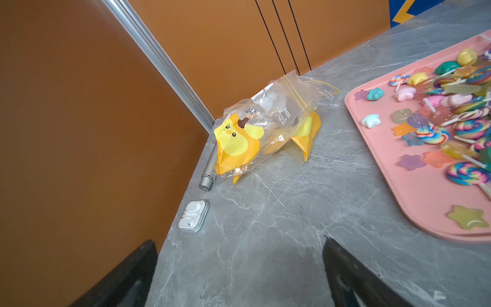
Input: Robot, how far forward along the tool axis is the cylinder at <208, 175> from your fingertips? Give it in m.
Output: 0.261 metres
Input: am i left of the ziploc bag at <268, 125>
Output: yes
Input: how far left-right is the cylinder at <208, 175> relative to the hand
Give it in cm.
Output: 7.2 centimetres left
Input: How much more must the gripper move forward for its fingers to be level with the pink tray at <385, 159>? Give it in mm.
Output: 130 millimetres
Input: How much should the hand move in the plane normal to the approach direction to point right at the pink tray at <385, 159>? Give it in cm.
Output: 18.7 centimetres right / 2.1 centimetres down
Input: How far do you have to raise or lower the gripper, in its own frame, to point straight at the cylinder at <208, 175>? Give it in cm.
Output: 13.4 centimetres down
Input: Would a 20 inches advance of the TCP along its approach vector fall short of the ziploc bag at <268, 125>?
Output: no
